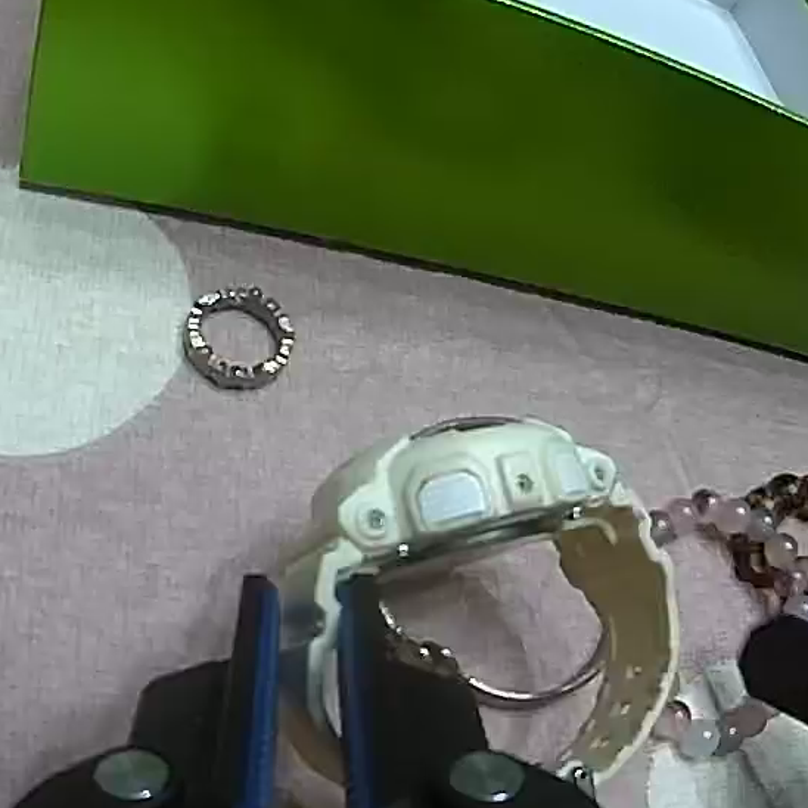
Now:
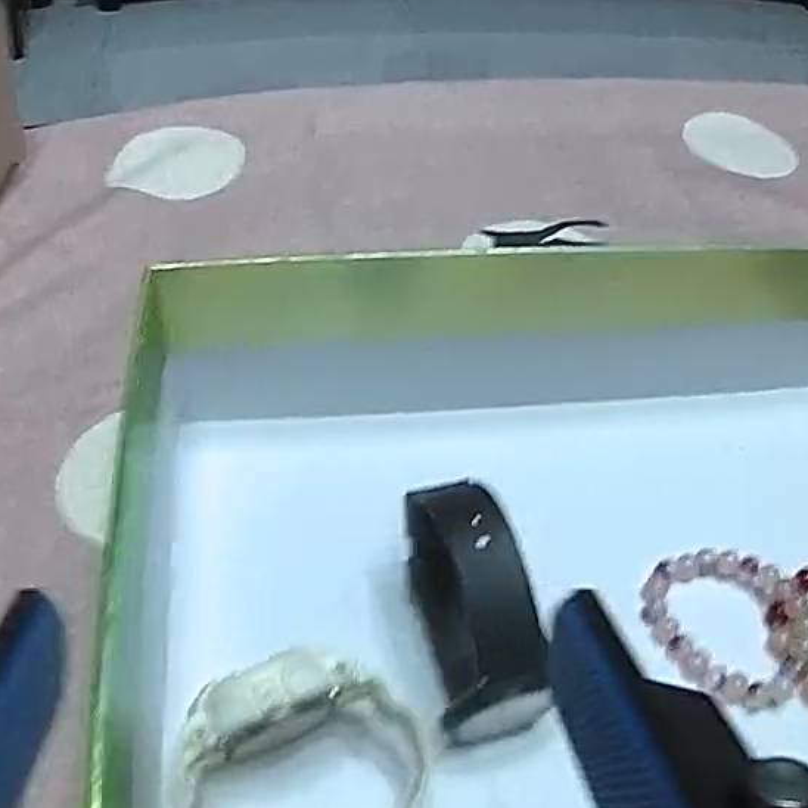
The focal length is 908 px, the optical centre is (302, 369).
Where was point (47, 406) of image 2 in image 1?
out of view
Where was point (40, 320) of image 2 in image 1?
out of view
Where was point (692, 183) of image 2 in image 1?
out of view
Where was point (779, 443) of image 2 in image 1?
[675, 15]
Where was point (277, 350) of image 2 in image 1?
out of view
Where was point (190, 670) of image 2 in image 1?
out of view
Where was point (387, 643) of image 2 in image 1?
out of view
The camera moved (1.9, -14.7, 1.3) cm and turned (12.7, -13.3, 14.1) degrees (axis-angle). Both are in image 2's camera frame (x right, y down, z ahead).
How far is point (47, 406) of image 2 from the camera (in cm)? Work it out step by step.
In image 1: out of view, so can't triangulate
Estimated depth ≈ 34.0 cm
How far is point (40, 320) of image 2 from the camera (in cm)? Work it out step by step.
In image 1: out of view, so can't triangulate
Estimated depth ≈ 37.5 cm
